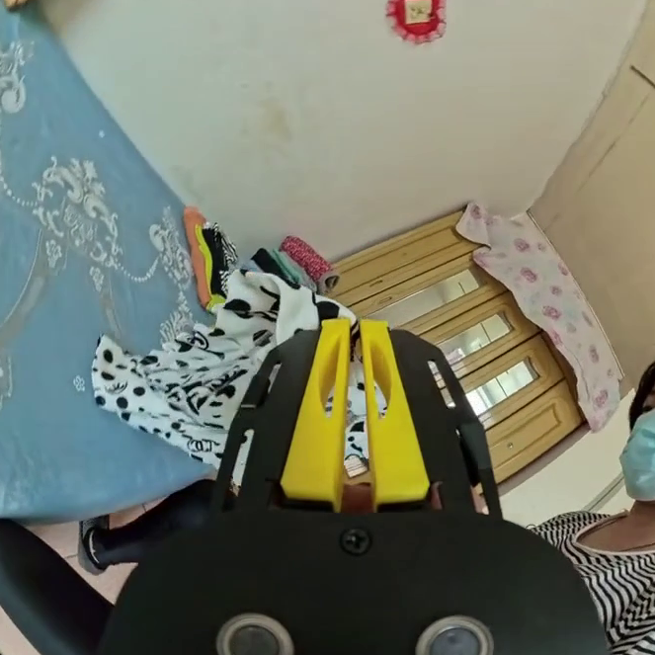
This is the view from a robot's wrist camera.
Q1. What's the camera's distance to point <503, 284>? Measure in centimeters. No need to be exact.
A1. 199cm

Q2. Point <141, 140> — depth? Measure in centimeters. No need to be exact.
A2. 84cm

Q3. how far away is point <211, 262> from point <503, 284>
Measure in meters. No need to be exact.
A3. 2.13m

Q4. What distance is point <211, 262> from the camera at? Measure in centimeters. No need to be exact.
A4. 111cm

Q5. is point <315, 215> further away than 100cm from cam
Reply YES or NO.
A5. YES

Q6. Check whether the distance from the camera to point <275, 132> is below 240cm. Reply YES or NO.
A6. YES

